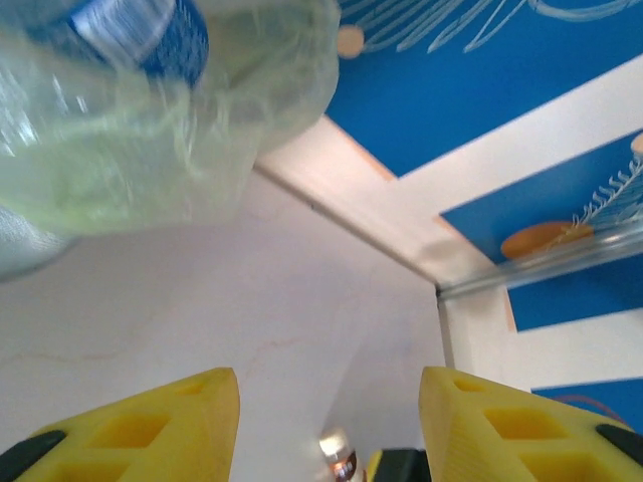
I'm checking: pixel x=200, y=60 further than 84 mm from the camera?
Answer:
yes
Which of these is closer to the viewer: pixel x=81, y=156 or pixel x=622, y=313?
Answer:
pixel x=81, y=156
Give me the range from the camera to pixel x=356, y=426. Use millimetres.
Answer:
approximately 541 mm
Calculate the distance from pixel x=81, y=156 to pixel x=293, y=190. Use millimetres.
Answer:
approximately 482 mm
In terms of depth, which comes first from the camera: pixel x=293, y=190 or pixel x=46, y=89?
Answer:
pixel x=46, y=89
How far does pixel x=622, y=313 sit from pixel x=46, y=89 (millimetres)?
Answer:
approximately 860 mm
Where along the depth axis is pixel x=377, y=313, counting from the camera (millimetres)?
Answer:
approximately 676 mm
